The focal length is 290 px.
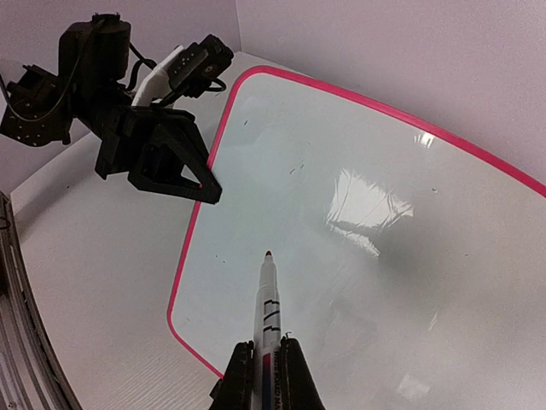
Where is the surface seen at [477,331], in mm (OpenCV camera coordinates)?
(150, 91, 159)

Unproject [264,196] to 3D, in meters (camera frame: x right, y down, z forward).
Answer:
(-0.002, -0.006, 0.215)

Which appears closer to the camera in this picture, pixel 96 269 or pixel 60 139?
pixel 60 139

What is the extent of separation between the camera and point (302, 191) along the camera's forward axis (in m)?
0.202

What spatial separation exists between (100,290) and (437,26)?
67.8 cm

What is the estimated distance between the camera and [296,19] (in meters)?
0.597

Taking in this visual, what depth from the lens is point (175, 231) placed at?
40.5 cm

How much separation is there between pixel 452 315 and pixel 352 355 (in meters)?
0.081

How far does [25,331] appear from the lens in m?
0.300

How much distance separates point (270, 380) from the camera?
0.248ft

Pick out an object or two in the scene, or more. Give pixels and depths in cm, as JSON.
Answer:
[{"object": "marker", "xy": [265, 307], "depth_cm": 11.3}]

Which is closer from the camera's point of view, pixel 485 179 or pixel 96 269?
pixel 485 179

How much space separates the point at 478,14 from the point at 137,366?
693 millimetres

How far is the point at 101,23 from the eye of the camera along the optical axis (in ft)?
0.696

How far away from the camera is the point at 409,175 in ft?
0.573

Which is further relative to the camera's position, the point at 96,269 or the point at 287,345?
the point at 96,269

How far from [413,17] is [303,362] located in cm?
55.8

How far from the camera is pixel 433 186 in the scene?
0.169 m
